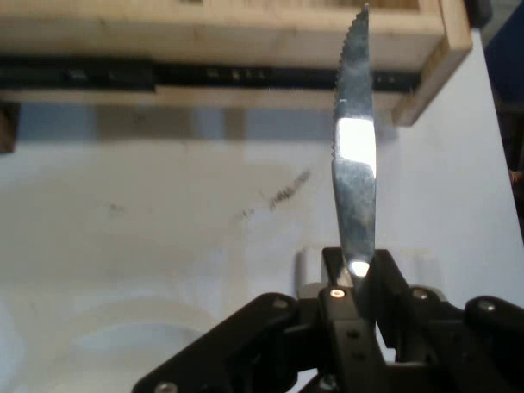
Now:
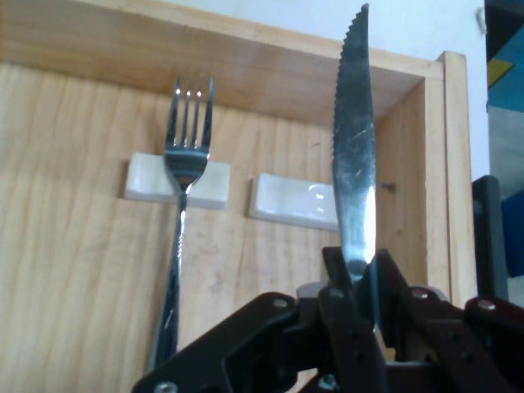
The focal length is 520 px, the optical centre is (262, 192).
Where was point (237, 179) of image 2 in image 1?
out of view
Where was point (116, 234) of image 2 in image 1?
out of view
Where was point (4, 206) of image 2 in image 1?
out of view
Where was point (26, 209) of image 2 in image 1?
out of view
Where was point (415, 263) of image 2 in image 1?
out of view
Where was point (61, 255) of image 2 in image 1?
out of view
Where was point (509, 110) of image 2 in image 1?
out of view
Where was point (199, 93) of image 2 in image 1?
out of view
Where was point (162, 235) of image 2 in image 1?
out of view
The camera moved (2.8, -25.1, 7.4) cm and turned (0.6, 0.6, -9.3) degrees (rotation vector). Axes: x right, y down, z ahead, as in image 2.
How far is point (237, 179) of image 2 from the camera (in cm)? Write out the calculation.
Same point in image 1: out of view, so can't triangulate
Estimated depth ≈ 40.7 cm
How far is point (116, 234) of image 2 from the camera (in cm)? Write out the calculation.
Same point in image 1: out of view, so can't triangulate
Estimated depth ≈ 37.2 cm
